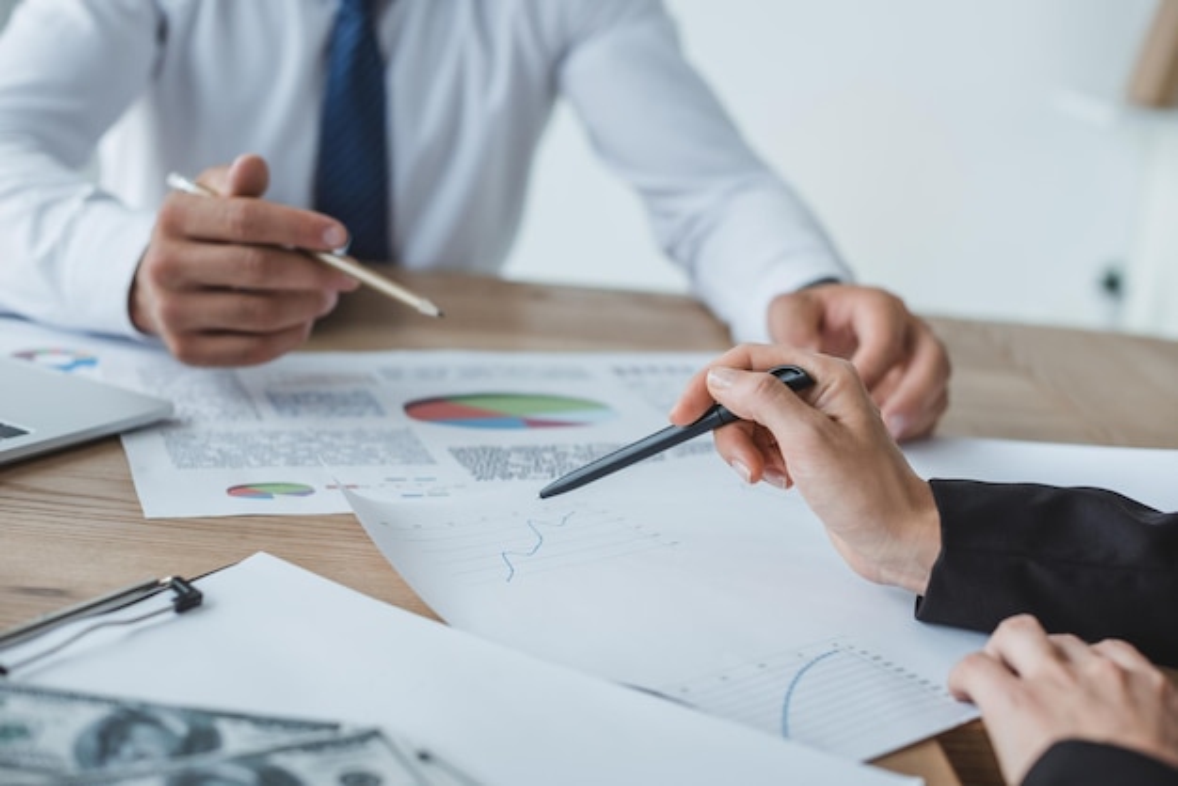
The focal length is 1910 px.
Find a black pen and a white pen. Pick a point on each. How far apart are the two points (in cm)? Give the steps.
Black pen: pixel (665, 439), depth ≈ 82.7 cm
White pen: pixel (332, 258), depth ≈ 96.6 cm
Offset across the image ≈ 18.5 cm
Depth offset = 96.6 - 82.7 = 13.9 cm
Distance = √(offset across the image² + depth offset²) = √(18.5² + 13.9²) = 23.1 cm
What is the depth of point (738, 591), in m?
0.776
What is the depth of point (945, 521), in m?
0.773
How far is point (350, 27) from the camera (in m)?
1.284
